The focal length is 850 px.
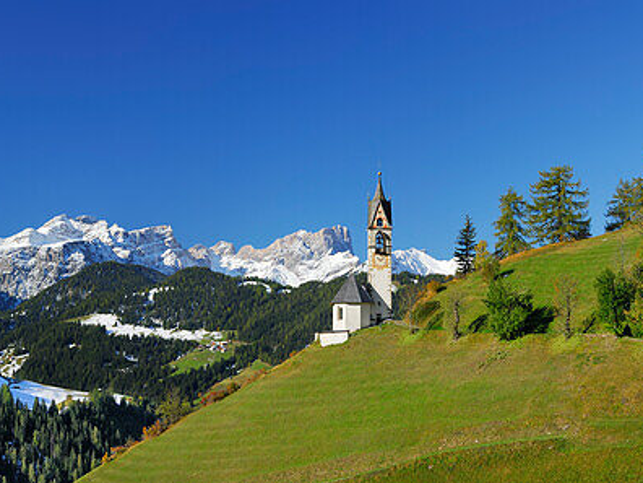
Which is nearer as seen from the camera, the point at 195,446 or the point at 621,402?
the point at 621,402

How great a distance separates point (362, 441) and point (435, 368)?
561 inches

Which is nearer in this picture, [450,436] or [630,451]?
[630,451]

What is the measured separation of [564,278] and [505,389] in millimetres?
18159

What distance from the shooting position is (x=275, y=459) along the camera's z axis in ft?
200

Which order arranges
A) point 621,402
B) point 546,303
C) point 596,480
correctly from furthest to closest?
point 546,303, point 621,402, point 596,480

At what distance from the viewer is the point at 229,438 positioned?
68458 millimetres

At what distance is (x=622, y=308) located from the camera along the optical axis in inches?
2656

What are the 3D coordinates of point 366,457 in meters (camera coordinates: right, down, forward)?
(2.99, 14.32, 56.93)

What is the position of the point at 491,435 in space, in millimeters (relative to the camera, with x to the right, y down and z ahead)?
(10805, 12277, 55130)

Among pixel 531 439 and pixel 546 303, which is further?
pixel 546 303

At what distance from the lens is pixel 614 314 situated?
67.2m

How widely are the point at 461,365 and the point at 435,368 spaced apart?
241cm

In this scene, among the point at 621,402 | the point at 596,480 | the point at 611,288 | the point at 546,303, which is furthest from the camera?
the point at 546,303

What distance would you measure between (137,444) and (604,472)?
45.9 metres

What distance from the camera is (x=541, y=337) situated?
234ft

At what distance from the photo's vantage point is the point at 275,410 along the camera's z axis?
239 feet

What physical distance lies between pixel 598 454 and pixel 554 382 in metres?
12.8

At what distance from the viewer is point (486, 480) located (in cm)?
5000

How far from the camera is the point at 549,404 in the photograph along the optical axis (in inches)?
2269

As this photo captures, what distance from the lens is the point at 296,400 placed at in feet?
243

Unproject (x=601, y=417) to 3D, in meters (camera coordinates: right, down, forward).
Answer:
(17.22, 10.77, 53.76)

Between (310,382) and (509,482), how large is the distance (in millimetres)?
31551
